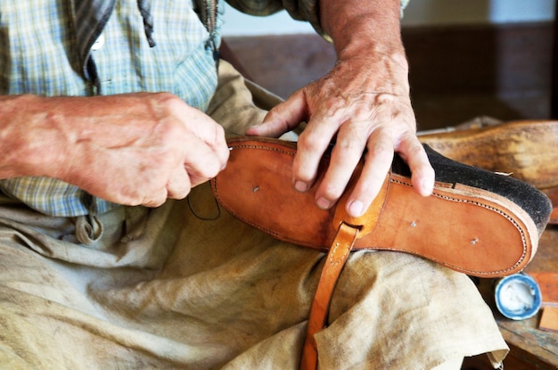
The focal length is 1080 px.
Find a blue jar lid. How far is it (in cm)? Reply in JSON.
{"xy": [518, 296], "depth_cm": 119.3}
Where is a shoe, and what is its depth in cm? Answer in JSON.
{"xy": [399, 214], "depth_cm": 93.8}
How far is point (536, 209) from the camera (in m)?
0.916
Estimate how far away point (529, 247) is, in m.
0.911
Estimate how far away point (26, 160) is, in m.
0.896
